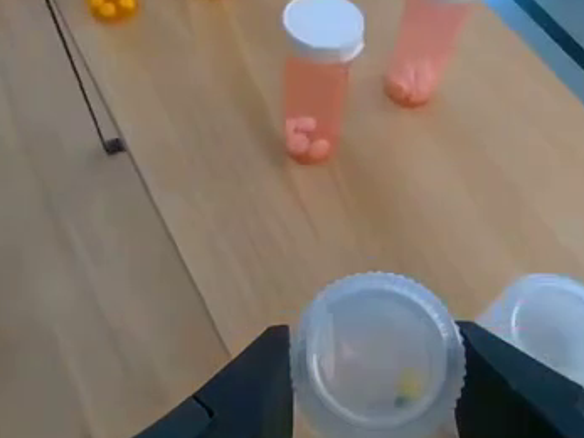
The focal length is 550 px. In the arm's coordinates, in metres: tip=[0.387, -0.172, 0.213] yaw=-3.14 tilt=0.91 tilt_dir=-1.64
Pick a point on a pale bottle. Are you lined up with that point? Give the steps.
Pale bottle: pixel (379, 363)
Going straight down, the gripper lands at: (376, 347)
Offset right in the image ≈ -0.001 m
Offset up in the image ≈ -0.007 m
Image right, in the arm's axes = (cos(yaw), sin(yaw)) = (cos(-3.14), sin(-3.14)) = (-1.000, -0.002)
Image up, in the arm's axes = (-sin(yaw), cos(yaw)) = (0.002, -1.000)
Move = offset right × image right + offset up × image up = -0.001 × (-1.000, -0.002) + (-0.007) × (0.002, -1.000) = (0.001, 0.007) m
New position = tip + move = (0.387, -0.172) + (0.001, 0.007) = (0.388, -0.165) m
Length of the move = √(0.001² + 0.007²) = 0.007 m
Lined up (within 0.02 m)? 0.007 < 0.02, so yes
